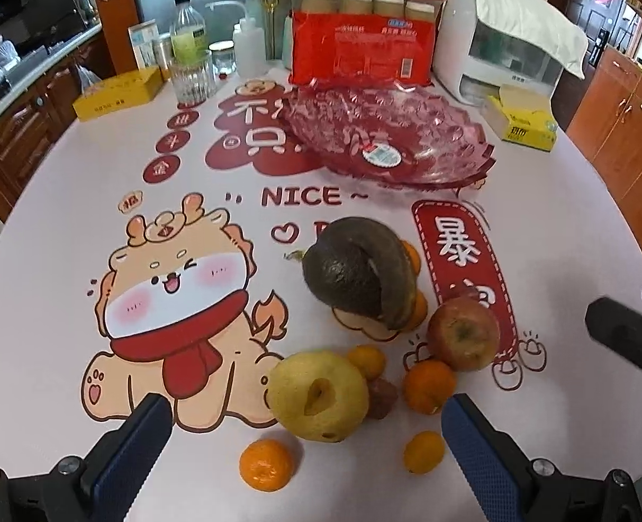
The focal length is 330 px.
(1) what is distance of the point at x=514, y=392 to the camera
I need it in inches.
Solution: 10.2 in.
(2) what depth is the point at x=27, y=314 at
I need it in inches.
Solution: 10.6 in.
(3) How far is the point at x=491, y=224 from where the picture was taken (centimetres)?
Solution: 38.1 cm.
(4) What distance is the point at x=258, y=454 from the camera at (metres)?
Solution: 0.194 m.
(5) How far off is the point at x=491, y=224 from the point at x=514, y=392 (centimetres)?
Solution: 21.4 cm.
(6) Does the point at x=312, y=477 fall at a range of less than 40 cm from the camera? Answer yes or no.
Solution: Yes.
